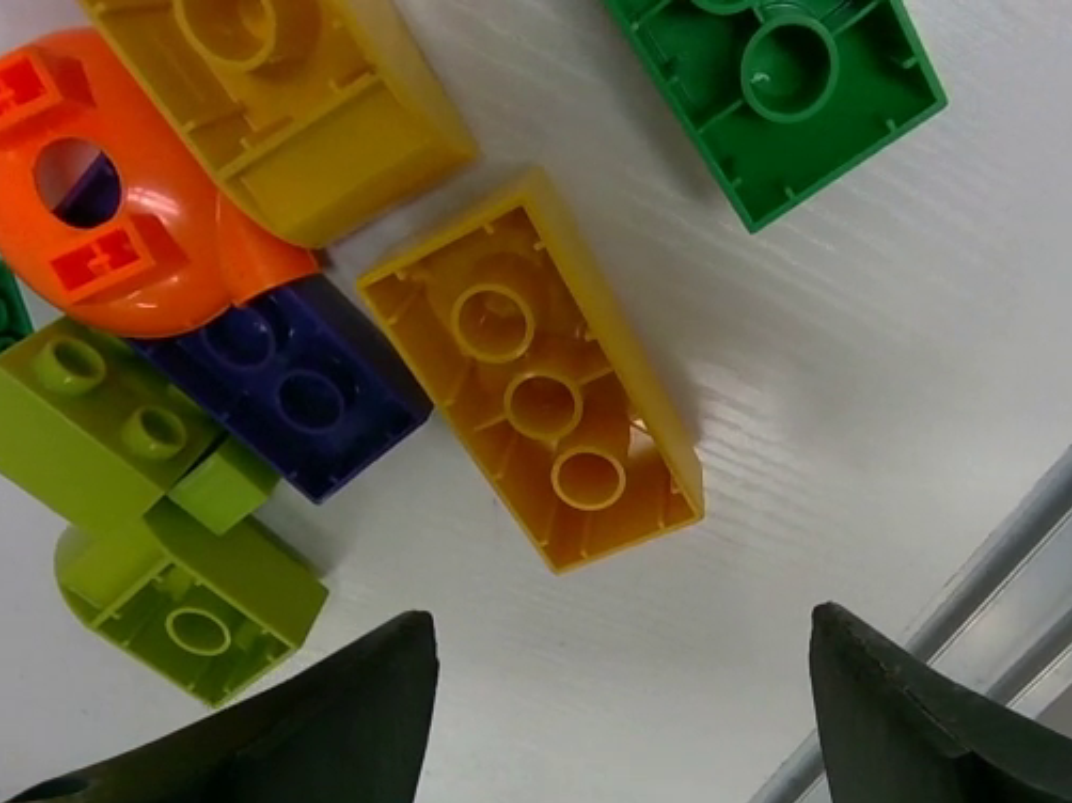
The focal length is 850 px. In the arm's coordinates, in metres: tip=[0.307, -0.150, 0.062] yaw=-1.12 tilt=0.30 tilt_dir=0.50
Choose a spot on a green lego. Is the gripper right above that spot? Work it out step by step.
Green lego: pixel (786, 90)
Going straight down, the gripper lands at: (628, 515)
Offset right in the picture ≈ 0.024 m
Offset up in the picture ≈ 0.084 m
Picture right, in the arm's axes = (cos(yaw), sin(yaw)) = (cos(-1.12), sin(-1.12)) = (0.436, -0.900)
Picture up, in the arm's axes = (-sin(yaw), cos(yaw)) = (0.900, 0.436)
Move = offset right × picture right + offset up × picture up = 0.024 × (0.436, -0.900) + 0.084 × (0.900, 0.436) = (0.086, 0.015) m
Goal = tip + move = (0.307, -0.150) + (0.086, 0.015) = (0.393, -0.135) m
Distance to move = √(0.086² + 0.015²) = 0.087 m
Lined up (within 0.02 m)? 0.087 ≥ 0.02, so no
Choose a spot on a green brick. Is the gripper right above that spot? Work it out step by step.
Green brick: pixel (71, 415)
Going straight down, the gripper lands at: (628, 515)
Offset right in the picture ≈ -0.088 m
Offset up in the picture ≈ 0.039 m
Picture right, in the arm's axes = (cos(yaw), sin(yaw)) = (cos(-1.12), sin(-1.12)) = (0.436, -0.900)
Picture up, in the arm's axes = (-sin(yaw), cos(yaw)) = (0.900, 0.436)
Move = offset right × picture right + offset up × picture up = -0.088 × (0.436, -0.900) + 0.039 × (0.900, 0.436) = (-0.003, 0.096) m
Goal = tip + move = (0.307, -0.150) + (-0.003, 0.096) = (0.304, -0.054) m
Distance to move = √((-0.003)² + 0.096²) = 0.096 m
Lined up (within 0.02 m)? 0.096 ≥ 0.02, so no
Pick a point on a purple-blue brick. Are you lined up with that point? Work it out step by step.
Purple-blue brick: pixel (297, 374)
Going straight down, the gripper lands at: (628, 515)
Offset right in the picture ≈ -0.057 m
Offset up in the picture ≈ 0.039 m
Picture right, in the arm's axes = (cos(yaw), sin(yaw)) = (cos(-1.12), sin(-1.12)) = (0.436, -0.900)
Picture up, in the arm's axes = (-sin(yaw), cos(yaw)) = (0.900, 0.436)
Move = offset right × picture right + offset up × picture up = -0.057 × (0.436, -0.900) + 0.039 × (0.900, 0.436) = (0.010, 0.068) m
Goal = tip + move = (0.307, -0.150) + (0.010, 0.068) = (0.317, -0.082) m
Distance to move = √(0.010² + 0.068²) = 0.069 m
Lined up (within 0.02 m)? 0.069 ≥ 0.02, so no
